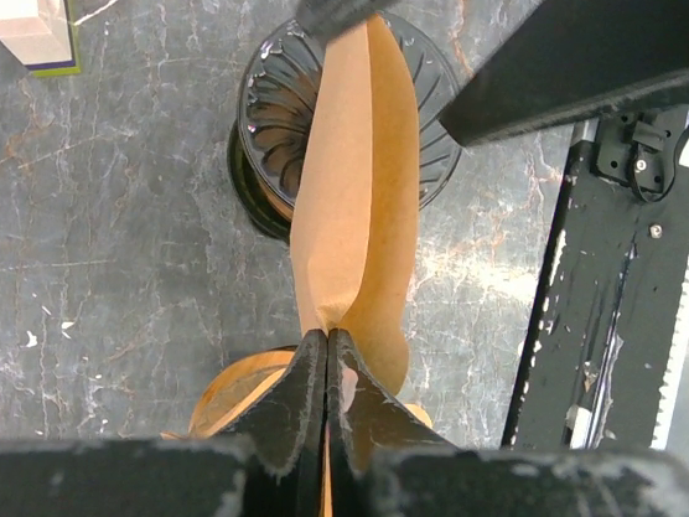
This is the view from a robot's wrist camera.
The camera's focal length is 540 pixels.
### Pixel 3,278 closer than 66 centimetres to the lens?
yep

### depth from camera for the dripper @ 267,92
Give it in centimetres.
about 26.2 centimetres

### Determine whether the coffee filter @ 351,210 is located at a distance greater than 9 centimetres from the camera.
yep

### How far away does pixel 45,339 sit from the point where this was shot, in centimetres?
about 36.5 centimetres

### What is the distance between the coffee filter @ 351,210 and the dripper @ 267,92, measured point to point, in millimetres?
about 148 millimetres

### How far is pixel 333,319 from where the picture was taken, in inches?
about 5.4 inches

